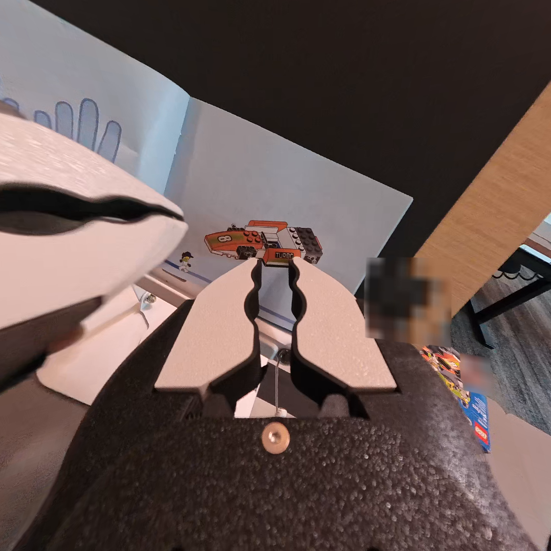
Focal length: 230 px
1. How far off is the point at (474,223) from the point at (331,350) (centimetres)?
About 11.2cm
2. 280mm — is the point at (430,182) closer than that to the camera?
Yep
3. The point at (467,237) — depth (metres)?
About 0.125m
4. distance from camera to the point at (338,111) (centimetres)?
About 11.7cm
